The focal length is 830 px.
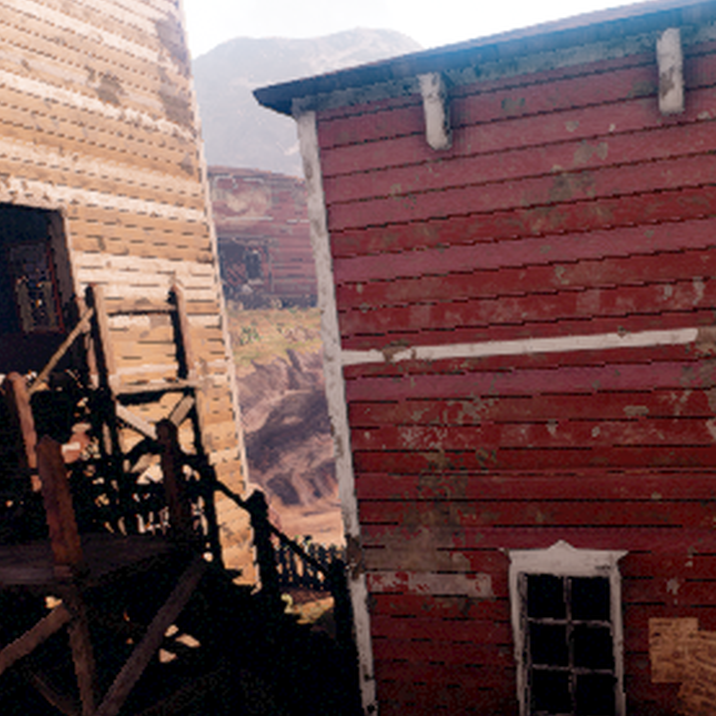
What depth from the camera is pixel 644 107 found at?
606 centimetres

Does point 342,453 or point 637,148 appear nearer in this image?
point 637,148

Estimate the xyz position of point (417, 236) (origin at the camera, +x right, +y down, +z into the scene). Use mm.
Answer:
(530, -935, 6989)

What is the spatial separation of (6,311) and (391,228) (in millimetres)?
12739

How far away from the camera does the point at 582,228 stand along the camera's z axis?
20.7 ft

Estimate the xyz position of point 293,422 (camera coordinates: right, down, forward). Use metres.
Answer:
(-2.10, 2.44, 30.30)

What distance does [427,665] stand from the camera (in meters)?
7.15

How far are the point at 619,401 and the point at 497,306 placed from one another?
1237mm

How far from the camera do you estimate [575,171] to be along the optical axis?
633 centimetres

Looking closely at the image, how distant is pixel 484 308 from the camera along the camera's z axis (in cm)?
673

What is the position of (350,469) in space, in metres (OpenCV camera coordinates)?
(-0.04, 1.00, 7.39)

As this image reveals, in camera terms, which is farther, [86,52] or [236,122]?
[236,122]

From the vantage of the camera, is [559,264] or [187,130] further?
[187,130]

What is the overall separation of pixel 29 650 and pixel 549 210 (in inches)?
222

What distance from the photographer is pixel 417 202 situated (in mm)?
6982

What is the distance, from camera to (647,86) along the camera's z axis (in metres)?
6.04

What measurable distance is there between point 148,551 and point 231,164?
255 feet

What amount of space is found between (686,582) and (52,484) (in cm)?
514

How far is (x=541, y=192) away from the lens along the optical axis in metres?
6.46

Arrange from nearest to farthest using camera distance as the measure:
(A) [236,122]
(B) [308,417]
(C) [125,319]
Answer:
(C) [125,319]
(B) [308,417]
(A) [236,122]

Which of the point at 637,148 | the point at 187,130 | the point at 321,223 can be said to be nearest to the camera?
the point at 637,148

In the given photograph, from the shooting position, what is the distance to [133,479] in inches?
415

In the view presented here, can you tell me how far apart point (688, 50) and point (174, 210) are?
10224 mm
